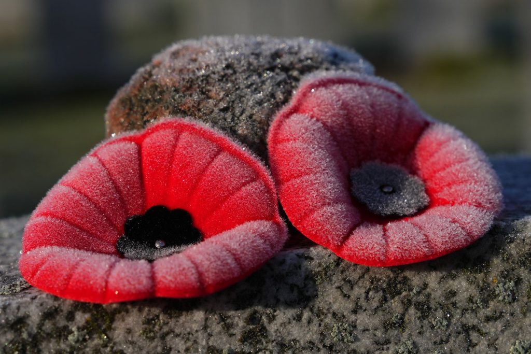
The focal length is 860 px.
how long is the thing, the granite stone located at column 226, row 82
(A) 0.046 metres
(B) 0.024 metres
A
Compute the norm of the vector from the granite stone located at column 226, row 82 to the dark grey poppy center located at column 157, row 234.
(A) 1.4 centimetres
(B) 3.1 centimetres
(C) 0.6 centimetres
B
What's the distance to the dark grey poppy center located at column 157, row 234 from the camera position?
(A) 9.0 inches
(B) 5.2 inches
B
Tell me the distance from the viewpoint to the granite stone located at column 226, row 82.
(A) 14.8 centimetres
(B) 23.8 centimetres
A
